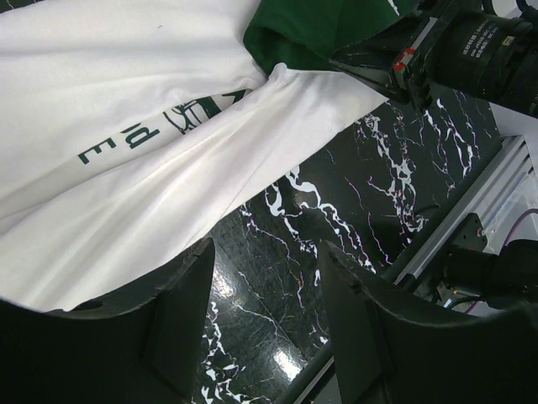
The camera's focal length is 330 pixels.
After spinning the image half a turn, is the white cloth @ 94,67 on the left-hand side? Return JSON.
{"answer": "no"}
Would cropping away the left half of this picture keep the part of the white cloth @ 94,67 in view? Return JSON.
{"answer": "no"}
